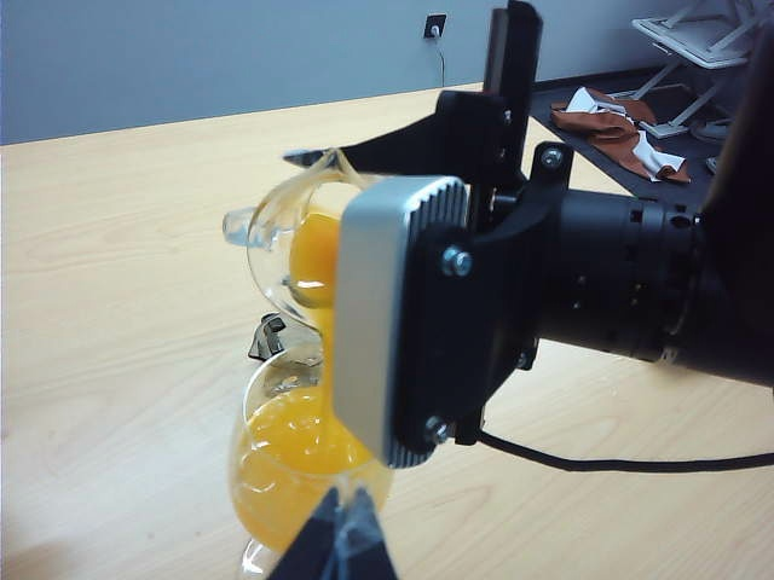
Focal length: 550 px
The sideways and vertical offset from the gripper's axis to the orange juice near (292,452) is 38 mm left and 98 mm down.
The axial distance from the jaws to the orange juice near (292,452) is 110 mm.
